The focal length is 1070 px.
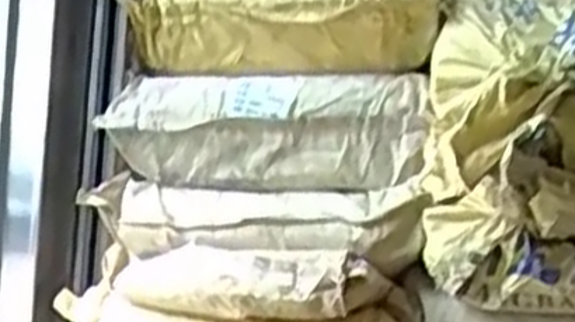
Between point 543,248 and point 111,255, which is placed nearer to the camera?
point 543,248

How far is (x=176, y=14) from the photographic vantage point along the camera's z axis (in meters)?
1.298

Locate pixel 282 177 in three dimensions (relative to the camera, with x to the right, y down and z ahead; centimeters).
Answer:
(-0.6, 1.9, 129.3)

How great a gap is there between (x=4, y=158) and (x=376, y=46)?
498 mm

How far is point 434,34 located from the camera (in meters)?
1.213

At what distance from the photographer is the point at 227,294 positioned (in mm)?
1247

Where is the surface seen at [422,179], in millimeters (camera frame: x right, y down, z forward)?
(147, 21, 1179)

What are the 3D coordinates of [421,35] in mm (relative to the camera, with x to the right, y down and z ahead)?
(153, -144, 1237)

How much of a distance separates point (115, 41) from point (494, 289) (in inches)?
21.54

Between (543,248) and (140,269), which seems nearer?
(543,248)

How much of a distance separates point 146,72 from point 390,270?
1.269 feet

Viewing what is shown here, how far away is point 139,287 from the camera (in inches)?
52.21

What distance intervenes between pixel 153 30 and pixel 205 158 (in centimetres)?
17.2

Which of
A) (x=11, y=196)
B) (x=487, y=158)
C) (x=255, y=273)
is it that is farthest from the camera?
(x=11, y=196)

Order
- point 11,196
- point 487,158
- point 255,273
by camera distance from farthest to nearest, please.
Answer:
point 11,196 → point 255,273 → point 487,158

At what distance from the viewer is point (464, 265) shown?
1197 millimetres

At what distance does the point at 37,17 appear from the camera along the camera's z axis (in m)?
1.302

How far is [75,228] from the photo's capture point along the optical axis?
135.0cm

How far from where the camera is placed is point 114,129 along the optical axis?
1.314 metres

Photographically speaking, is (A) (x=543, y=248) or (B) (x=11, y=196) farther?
(B) (x=11, y=196)

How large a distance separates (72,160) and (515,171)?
559mm

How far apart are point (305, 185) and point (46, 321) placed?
0.377 metres

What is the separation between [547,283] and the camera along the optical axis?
1.170 m
